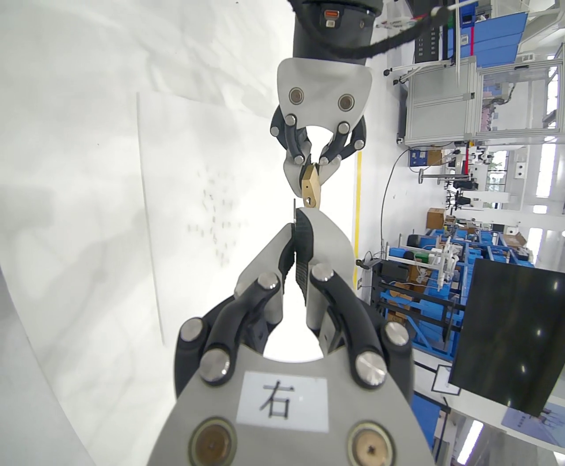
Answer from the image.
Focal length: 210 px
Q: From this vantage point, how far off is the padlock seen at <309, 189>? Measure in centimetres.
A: 19.6 centimetres
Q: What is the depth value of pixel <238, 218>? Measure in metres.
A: 0.313 metres
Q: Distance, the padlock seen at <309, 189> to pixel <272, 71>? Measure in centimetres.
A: 24.5 centimetres
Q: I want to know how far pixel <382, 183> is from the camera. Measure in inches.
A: 105.1 inches
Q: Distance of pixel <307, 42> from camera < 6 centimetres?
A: No
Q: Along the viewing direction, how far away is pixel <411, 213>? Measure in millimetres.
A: 3868 millimetres
